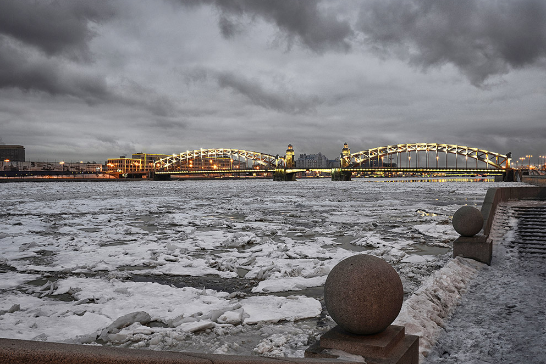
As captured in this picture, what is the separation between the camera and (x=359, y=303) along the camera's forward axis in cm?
360

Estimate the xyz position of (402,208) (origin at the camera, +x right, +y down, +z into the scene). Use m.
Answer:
(7.92, 1.63, 23.91)

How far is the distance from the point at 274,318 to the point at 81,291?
3.73 metres

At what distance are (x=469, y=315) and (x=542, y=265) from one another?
4965 millimetres

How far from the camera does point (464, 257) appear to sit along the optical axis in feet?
31.9

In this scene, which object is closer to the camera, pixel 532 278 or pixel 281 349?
pixel 281 349

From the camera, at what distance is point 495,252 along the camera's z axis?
11.1 metres

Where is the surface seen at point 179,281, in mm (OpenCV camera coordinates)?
(-1872, 2022, 8065)

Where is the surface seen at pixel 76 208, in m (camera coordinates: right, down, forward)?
(-12.14, 1.70, 25.33)

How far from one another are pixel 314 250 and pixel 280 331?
5.47 m

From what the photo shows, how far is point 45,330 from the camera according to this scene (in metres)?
5.49

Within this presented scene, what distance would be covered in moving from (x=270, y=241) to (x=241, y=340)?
7214mm

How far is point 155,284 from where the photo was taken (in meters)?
7.84

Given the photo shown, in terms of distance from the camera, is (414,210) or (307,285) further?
(414,210)

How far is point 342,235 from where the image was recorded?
13658 mm

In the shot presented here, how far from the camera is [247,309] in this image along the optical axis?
632cm

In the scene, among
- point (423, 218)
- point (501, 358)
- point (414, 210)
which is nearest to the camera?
point (501, 358)

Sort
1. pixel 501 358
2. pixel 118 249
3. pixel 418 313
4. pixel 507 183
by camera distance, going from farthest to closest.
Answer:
1. pixel 507 183
2. pixel 118 249
3. pixel 418 313
4. pixel 501 358

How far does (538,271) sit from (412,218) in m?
9.39

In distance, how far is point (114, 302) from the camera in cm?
668

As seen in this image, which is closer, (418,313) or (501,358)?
(501,358)

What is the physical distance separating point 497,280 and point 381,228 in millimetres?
6946

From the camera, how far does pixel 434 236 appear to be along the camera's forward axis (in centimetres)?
1316
